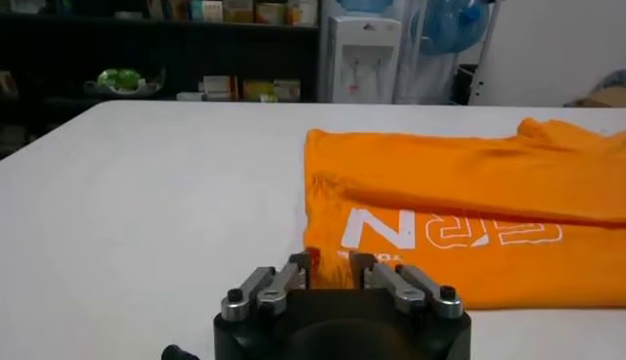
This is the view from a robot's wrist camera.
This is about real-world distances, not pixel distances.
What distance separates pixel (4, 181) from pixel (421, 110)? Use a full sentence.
The real-world distance between pixel (4, 181) and pixel (421, 110) is approximately 22.8 inches.
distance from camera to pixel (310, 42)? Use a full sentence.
The estimated depth of pixel (310, 42) from the camera is 68.3 inches.
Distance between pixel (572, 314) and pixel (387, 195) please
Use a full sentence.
distance from pixel (572, 314) to pixel (387, 195) is roughly 6.2 inches
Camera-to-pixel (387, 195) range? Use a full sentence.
From the lens, pixel (387, 195) is about 12.0 inches away.
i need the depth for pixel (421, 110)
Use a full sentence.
The depth of pixel (421, 110) is 22.7 inches.
